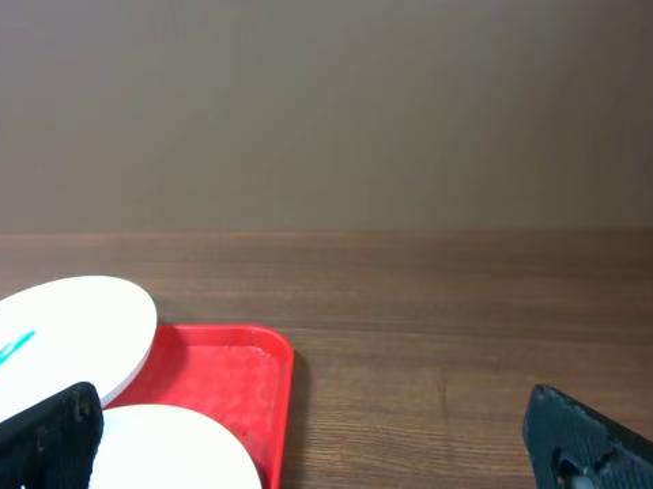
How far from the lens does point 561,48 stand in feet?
1.623

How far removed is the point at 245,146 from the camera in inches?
22.47

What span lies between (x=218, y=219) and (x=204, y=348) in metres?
0.270

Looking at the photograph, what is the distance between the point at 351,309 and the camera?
446mm

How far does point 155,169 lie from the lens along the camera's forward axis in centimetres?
59.4

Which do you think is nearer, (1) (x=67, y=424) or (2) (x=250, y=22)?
(1) (x=67, y=424)

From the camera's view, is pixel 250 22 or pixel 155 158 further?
pixel 155 158

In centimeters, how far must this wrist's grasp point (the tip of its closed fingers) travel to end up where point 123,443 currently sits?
25.9

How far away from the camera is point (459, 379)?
13.90 inches

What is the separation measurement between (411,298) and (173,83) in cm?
38.6

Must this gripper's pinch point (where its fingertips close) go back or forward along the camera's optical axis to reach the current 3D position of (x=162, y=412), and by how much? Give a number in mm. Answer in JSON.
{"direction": "forward", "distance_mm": 204}

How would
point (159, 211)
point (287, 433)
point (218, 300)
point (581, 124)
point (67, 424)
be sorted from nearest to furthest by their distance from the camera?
1. point (67, 424)
2. point (287, 433)
3. point (218, 300)
4. point (581, 124)
5. point (159, 211)

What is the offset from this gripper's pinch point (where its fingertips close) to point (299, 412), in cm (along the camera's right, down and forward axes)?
(-1.7, 9.1, 23.4)

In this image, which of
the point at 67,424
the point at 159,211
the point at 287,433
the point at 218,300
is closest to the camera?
the point at 67,424

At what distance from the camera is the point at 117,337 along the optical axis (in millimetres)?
393

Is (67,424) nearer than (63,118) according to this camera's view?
Yes

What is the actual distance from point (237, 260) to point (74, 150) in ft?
0.922

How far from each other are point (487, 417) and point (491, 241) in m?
0.297

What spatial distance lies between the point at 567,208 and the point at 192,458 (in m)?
0.533

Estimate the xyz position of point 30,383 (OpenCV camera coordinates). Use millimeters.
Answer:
(-239, 113, 347)

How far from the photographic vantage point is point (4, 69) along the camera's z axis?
0.545m

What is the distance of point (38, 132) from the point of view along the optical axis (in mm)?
580

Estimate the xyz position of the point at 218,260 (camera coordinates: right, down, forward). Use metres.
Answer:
(-0.135, 0.019, 0.545)

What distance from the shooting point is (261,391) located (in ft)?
1.130

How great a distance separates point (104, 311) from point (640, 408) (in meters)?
0.451

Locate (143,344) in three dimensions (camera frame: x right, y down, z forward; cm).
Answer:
(-14.7, 8.0, 34.9)

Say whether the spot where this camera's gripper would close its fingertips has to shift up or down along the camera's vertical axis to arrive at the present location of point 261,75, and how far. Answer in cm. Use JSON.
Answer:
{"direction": "up", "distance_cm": 23.9}
